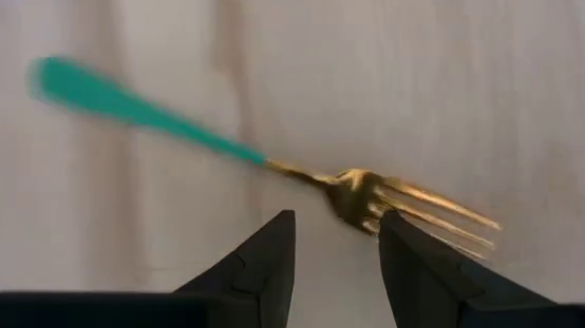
camera to the spot at (x=341, y=159) distance pls
Reply in plain English.
The image puts the spot at (x=341, y=159) at a depth of 12.2 cm.

camera to the spot at (x=196, y=282) distance pls
Reply in plain English.
The image puts the spot at (x=196, y=282) at a depth of 6.2 cm.

camera to the spot at (x=528, y=263) distance pls
Reply in plain English.
The image puts the spot at (x=528, y=263) at a depth of 11.3 cm.

